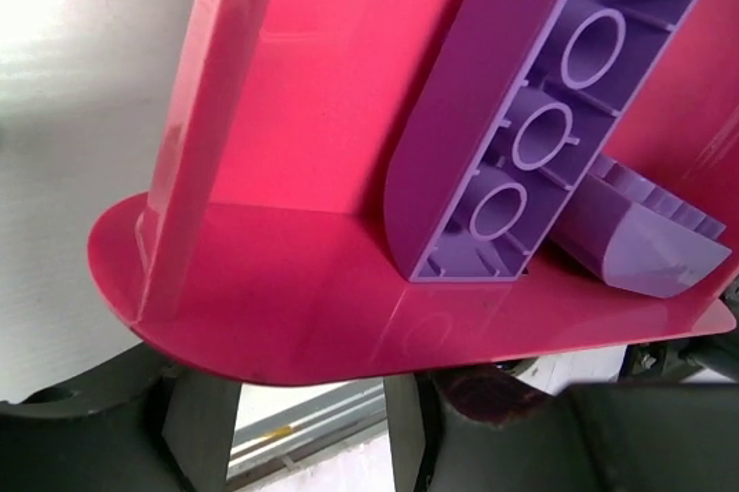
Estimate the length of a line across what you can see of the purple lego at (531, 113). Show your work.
Actual size ≈ 3.7 cm
Opposite edges: (438, 53), (596, 155)
Size in pixels = sqrt((596 - 438)^2 + (155 - 53)^2) = 188 px
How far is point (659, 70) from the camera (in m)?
0.137
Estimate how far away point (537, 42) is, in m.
0.082
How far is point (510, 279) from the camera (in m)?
0.117
